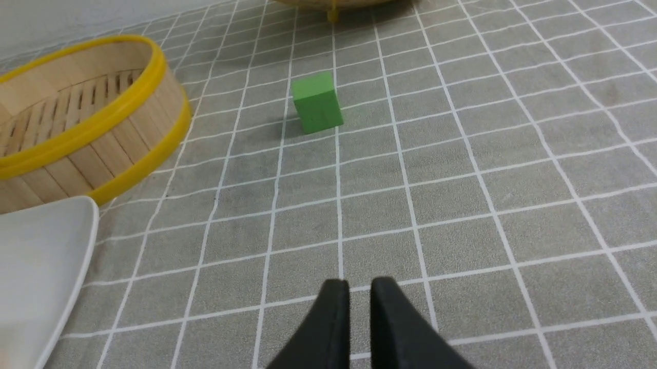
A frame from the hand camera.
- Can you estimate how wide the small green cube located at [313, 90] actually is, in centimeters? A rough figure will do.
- I'd put it at 3 cm.
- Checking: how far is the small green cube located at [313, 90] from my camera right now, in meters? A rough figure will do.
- Approximately 0.38 m.
